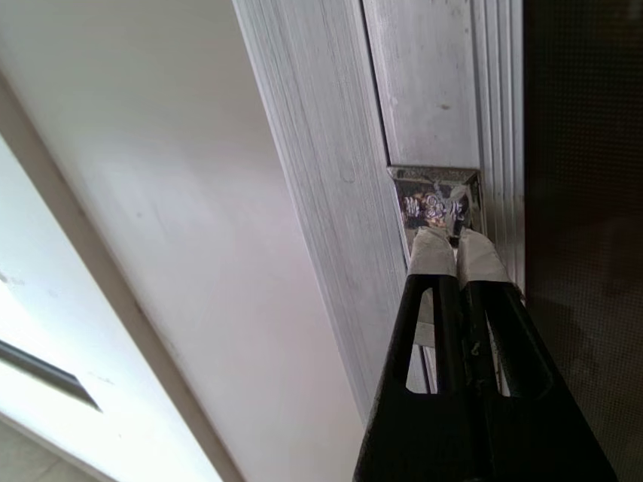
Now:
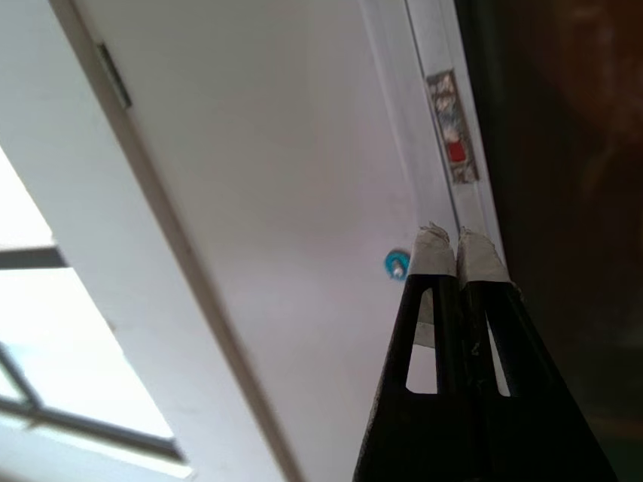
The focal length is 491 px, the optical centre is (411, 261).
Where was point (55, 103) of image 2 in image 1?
out of view
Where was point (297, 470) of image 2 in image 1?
[229, 459]
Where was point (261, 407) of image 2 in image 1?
[186, 398]
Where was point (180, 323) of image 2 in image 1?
[80, 295]
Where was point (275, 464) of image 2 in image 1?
[203, 453]
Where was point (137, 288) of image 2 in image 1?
[23, 244]
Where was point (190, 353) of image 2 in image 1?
[98, 328]
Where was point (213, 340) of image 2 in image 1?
[121, 323]
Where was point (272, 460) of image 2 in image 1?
[199, 449]
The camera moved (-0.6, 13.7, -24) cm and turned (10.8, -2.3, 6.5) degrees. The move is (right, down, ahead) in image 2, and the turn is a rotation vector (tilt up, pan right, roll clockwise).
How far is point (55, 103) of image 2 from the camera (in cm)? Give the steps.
Same point in image 1: out of view, so can't triangulate
Estimated depth: about 86.8 cm
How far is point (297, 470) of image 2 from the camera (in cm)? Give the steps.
Same point in image 1: (229, 459)
Lens distortion: small
With the camera's turn undone = (229, 459) rotated by (-10.8, 2.3, -6.5) degrees = (264, 594)
Shift in y = 594 - 470 = 124 px
Pixels from centre = 594 - 261 = 333 px
Depth = (focal length * move down - pixels from centre * move ahead) / shift = (491 * 13.7 - 333 * (-24)) / 124 = (6726.7 - (-7992)) / 124 = 14718.7 / 124 = 118.7 cm
